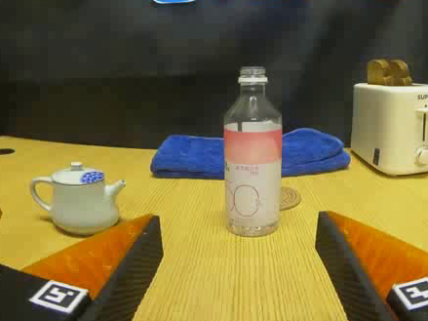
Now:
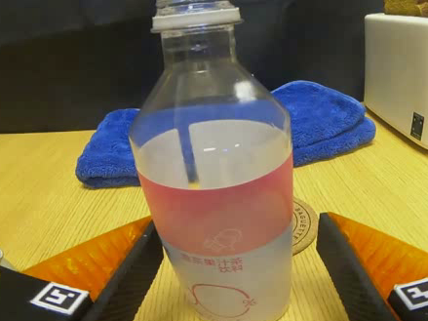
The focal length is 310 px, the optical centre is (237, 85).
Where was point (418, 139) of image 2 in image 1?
[376, 164]
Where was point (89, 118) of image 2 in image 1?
[150, 140]
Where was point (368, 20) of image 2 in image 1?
[355, 87]
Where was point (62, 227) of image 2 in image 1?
[141, 195]
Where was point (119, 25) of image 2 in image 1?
[184, 77]
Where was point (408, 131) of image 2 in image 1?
[370, 159]
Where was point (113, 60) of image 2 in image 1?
[176, 99]
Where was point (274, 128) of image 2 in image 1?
[275, 122]
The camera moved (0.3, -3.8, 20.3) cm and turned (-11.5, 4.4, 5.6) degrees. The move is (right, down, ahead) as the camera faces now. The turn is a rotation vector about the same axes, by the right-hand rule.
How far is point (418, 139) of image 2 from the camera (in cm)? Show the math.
Match in image 1: (376, 164)
Lens distortion: too large to triangulate
Depth by eye ~ 30.8 cm
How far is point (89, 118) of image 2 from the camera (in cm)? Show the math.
Match in image 1: (150, 140)
Lens distortion: too large to triangulate
Depth by eye ~ 47.0 cm
